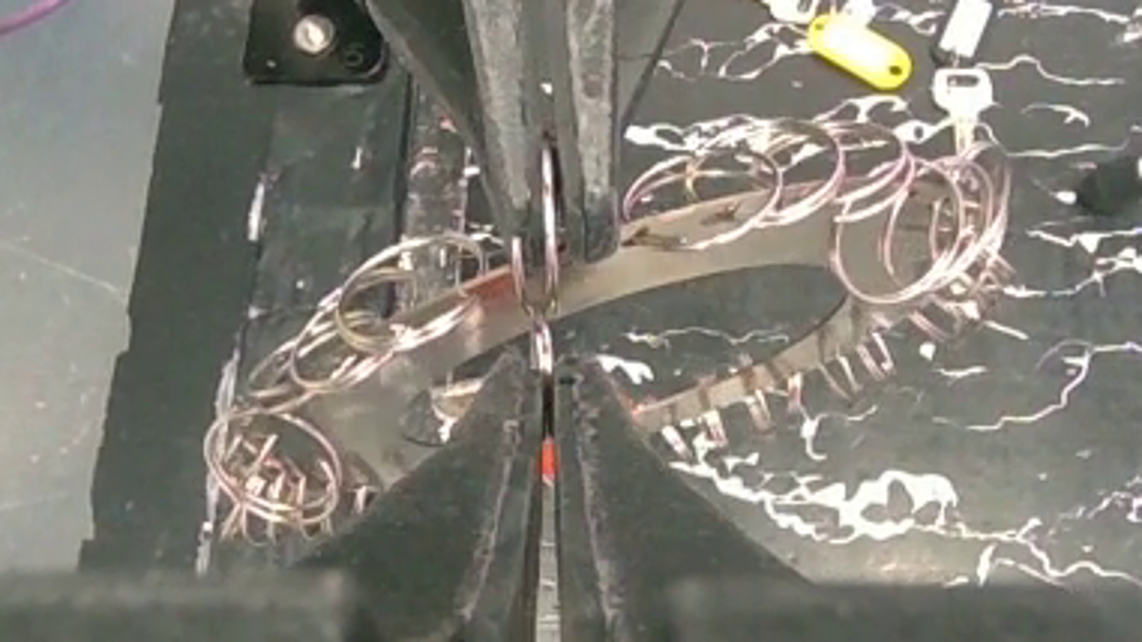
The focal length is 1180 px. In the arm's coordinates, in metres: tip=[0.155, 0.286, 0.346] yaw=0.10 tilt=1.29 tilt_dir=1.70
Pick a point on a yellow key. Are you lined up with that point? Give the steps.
Yellow key: pixel (843, 43)
Going straight down, the gripper lands at: (657, 626)
Error right in the picture ≈ 0.092 m
Error up in the picture ≈ 0.246 m
Picture right, in the arm's axes = (cos(yaw), sin(yaw)) = (cos(0.10), sin(0.10)) = (0.995, 0.100)
Picture up, in the arm's axes = (-sin(yaw), cos(yaw)) = (-0.100, 0.995)
Move = error right × picture right + error up × picture up = 0.092 × (0.995, 0.100) + 0.246 × (-0.100, 0.995) = (0.067, 0.254) m
Goal = tip + move = (0.155, 0.286) + (0.067, 0.254) = (0.222, 0.540) m
Distance to move = √(0.067² + 0.254²) = 0.263 m
Lined up (within 0.02 m)? 0.263 ≥ 0.02, so no
